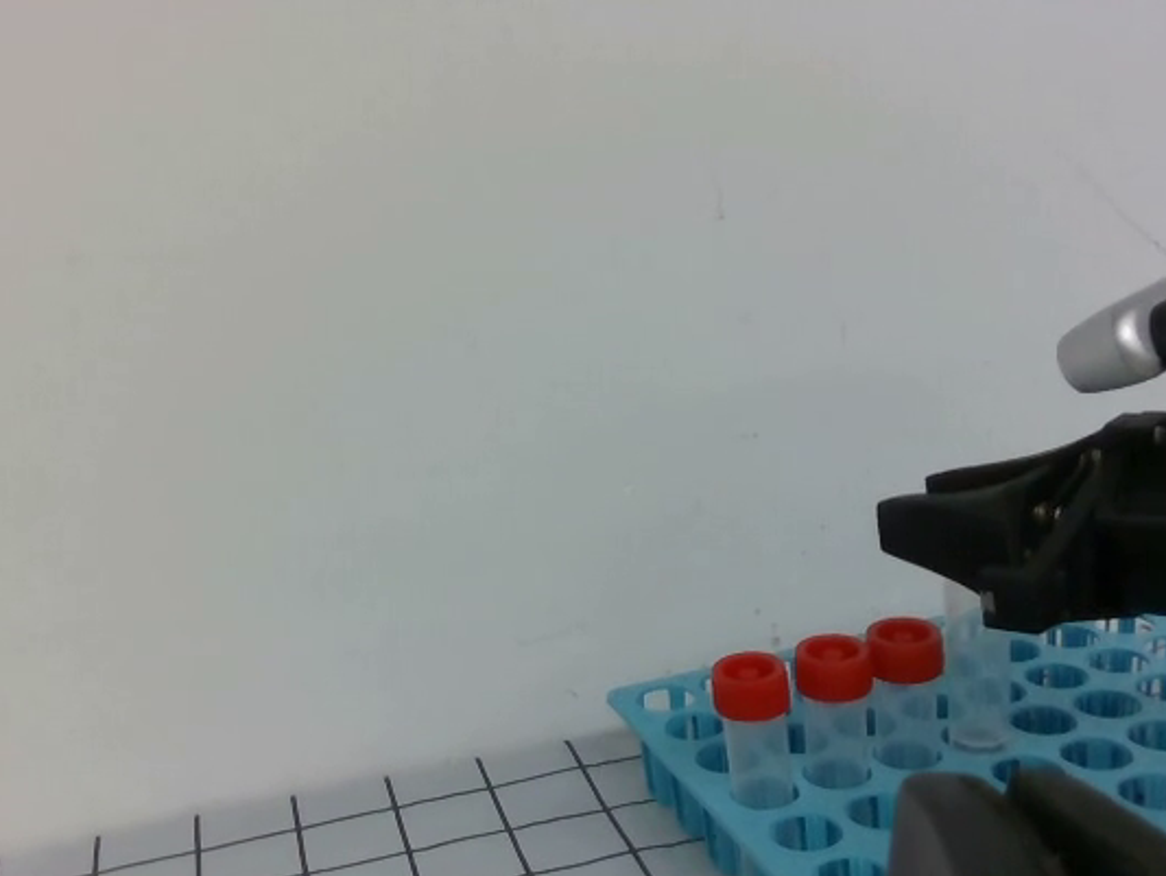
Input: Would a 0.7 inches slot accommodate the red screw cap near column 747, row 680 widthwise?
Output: No.
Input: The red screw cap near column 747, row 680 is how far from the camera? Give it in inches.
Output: Roughly 20 inches.
